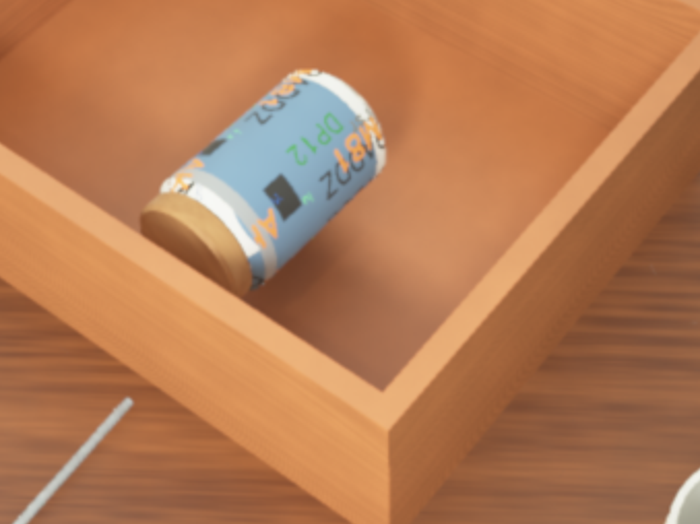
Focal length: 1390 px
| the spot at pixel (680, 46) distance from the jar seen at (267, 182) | 23.2 cm |
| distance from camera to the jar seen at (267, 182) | 67.8 cm |
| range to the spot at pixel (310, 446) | 64.3 cm |
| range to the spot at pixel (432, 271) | 76.3 cm |
